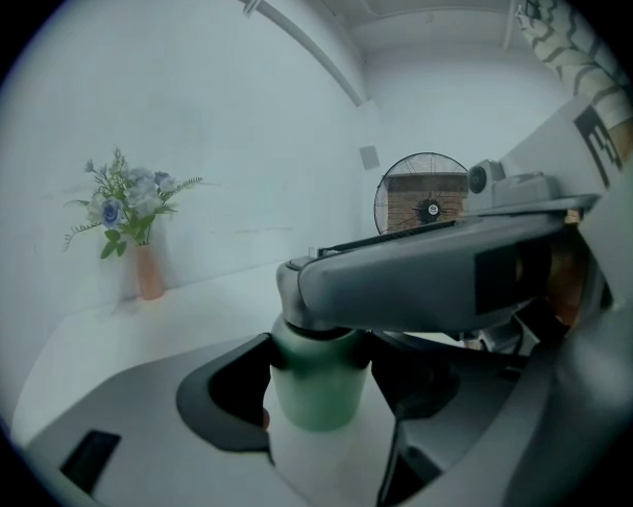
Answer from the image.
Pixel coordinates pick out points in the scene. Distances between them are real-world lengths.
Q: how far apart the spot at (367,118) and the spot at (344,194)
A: about 37.8 inches
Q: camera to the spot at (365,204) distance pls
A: about 56.3 inches
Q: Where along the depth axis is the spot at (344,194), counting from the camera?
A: about 42.5 inches
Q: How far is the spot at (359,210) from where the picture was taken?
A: about 52.1 inches
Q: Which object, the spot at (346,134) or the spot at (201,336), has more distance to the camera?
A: the spot at (346,134)
